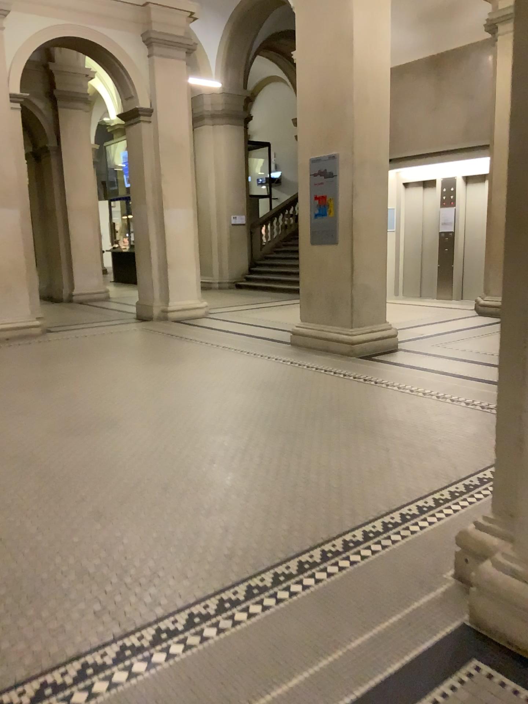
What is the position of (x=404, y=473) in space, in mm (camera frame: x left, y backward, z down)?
(-751, -3111, 684)

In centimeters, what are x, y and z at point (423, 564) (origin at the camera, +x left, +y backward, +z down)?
(-62, -226, 85)

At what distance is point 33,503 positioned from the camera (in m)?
2.88

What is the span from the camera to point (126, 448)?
11.8 feet

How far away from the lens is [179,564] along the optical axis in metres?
2.30

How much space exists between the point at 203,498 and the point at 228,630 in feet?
3.26

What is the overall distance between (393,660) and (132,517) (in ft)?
4.50

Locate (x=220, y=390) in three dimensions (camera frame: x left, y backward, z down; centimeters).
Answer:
(35, -484, 38)

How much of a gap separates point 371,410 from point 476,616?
2373 mm

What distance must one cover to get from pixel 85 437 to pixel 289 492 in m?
1.56

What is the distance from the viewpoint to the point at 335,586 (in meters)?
2.14

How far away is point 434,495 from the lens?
2840 mm

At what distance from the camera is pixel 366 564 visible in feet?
7.47

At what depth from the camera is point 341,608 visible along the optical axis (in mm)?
2016

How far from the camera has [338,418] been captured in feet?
13.3

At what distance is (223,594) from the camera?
211 centimetres

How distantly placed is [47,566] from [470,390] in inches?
133

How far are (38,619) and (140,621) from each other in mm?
355
